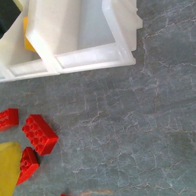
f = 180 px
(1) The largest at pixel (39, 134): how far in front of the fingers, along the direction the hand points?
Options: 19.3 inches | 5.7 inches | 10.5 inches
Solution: 5.7 inches
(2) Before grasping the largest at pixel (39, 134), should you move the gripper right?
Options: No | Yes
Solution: No
